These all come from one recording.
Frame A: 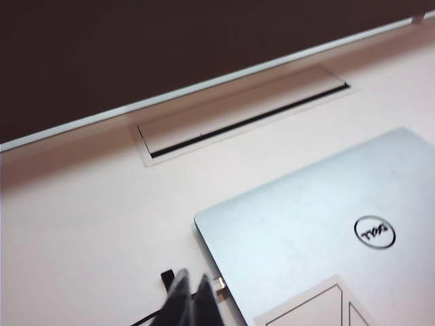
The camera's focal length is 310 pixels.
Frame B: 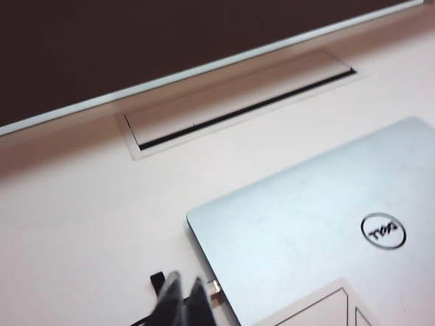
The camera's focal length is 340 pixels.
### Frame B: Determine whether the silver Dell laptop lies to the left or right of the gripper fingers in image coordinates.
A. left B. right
B. right

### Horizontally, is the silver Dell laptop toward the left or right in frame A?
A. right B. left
A. right

